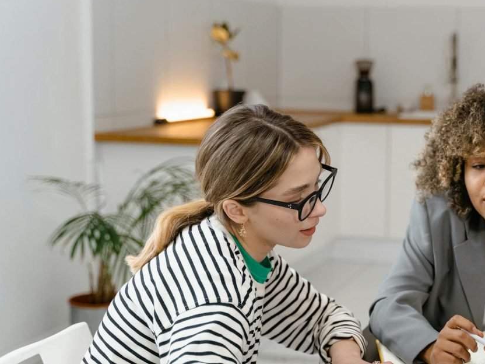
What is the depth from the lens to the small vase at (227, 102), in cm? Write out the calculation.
Edges: (211, 100), (243, 100)
True size across the view ≈ 17.2 cm
Apparent size = 243 - 211 = 32 px
Focal length ≈ 830 px
Depth = focal length × true size / apparent size = 830 × 17.2 / 32 = 446.1 cm
